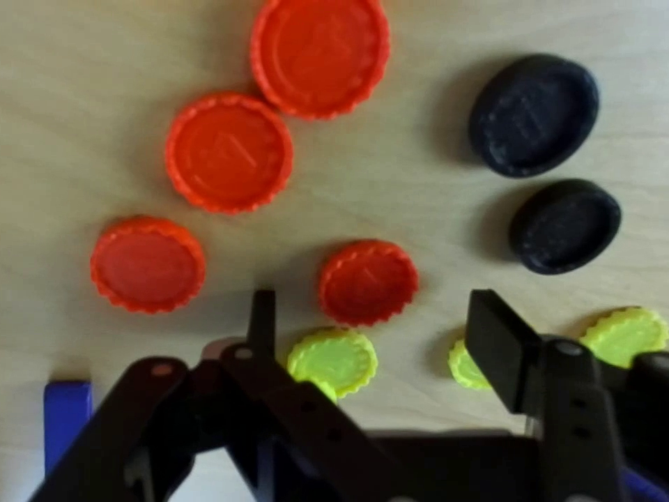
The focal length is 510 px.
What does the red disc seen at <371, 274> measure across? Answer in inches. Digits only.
1.3
